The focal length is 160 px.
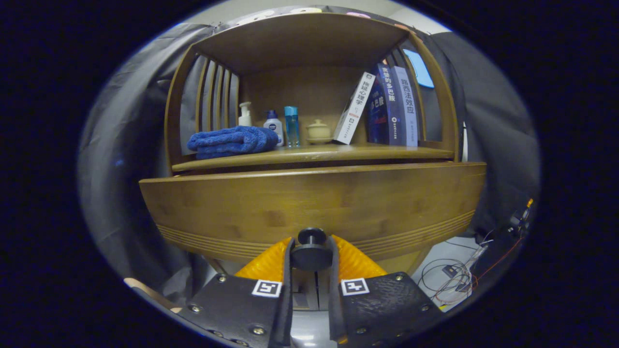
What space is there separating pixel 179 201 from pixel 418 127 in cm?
46.8

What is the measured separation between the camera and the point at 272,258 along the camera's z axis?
0.323 feet

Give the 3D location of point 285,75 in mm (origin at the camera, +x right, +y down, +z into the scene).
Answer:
(-105, -445, 452)

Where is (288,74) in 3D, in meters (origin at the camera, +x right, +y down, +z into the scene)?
(-0.092, -0.446, 0.451)

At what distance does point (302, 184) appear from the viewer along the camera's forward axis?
0.435 feet

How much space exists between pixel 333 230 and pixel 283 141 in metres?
0.406

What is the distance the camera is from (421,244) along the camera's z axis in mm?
154

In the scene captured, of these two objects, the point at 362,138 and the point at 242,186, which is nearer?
the point at 242,186

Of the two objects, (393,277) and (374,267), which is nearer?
(393,277)

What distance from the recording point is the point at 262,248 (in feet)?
0.491

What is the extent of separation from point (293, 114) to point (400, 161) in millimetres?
339

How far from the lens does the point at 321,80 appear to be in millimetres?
460

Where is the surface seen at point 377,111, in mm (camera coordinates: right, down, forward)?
(172, -214, 365)

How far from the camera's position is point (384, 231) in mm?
147

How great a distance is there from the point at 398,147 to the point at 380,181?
18.3 centimetres

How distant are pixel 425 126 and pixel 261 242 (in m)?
0.393

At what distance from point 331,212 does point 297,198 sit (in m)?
0.033

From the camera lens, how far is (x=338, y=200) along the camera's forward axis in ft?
0.448

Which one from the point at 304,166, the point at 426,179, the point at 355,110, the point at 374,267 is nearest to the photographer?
the point at 374,267

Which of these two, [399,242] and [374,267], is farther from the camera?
[399,242]

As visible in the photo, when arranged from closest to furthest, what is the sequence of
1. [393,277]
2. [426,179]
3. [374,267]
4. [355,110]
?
[393,277] < [374,267] < [426,179] < [355,110]

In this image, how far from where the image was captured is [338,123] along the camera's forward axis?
0.465 m

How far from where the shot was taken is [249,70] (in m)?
0.408
